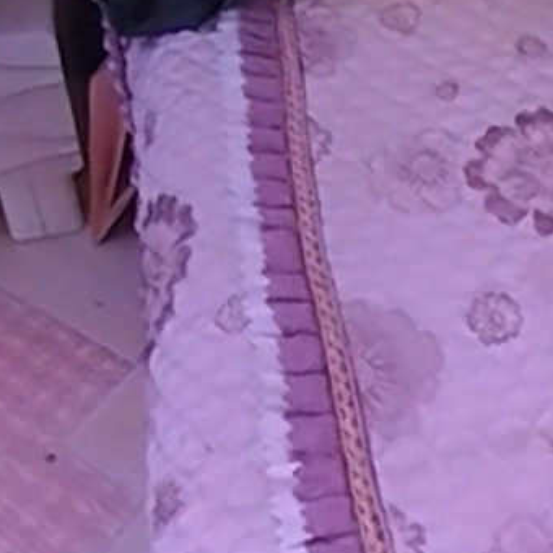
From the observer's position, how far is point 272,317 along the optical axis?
731mm

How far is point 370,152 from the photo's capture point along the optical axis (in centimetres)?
82.9

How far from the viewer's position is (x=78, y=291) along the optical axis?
131.5cm

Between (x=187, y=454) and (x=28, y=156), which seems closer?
(x=187, y=454)

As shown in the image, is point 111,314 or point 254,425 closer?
point 254,425

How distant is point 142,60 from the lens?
3.120 ft

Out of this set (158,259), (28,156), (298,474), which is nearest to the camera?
(298,474)

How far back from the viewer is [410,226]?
786mm

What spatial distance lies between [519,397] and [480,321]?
2.25 inches

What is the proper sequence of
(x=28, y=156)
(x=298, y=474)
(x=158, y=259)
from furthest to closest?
(x=28, y=156) → (x=158, y=259) → (x=298, y=474)

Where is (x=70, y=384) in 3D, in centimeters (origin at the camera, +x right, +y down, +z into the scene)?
(-22.0, 11.5, 125.4)

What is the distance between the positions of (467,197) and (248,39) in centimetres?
23.0

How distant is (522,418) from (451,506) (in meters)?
0.074

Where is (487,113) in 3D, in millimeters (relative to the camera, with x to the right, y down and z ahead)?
(163, -126, 858)

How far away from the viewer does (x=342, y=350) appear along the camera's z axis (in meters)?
0.718

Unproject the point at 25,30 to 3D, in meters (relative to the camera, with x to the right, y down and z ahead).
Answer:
(-0.243, -0.239, 1.099)

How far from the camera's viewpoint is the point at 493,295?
74.0 cm

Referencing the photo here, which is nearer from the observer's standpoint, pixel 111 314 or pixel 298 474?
pixel 298 474

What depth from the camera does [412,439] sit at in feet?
2.248

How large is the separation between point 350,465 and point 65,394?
634 mm

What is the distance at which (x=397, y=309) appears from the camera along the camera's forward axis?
0.736 m

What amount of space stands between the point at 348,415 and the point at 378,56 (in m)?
0.335

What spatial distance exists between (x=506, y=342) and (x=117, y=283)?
67.8 cm
